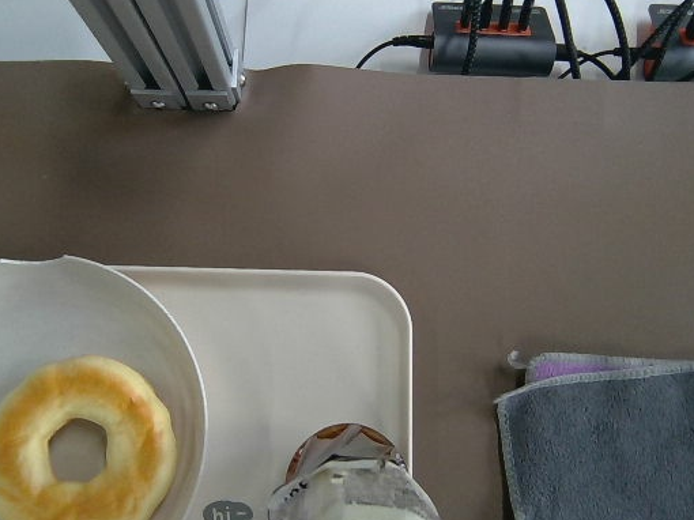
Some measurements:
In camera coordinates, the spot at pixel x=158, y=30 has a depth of 31.5 cm.
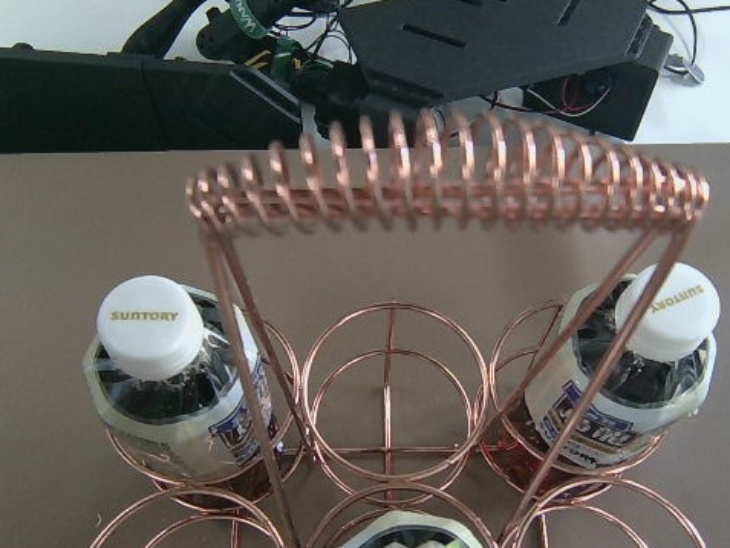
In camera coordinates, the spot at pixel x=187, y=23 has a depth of 70.7 cm.
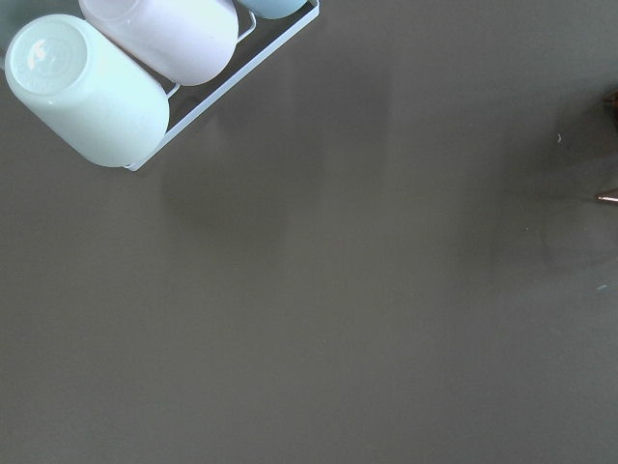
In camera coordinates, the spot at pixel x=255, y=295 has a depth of 39.5 cm.
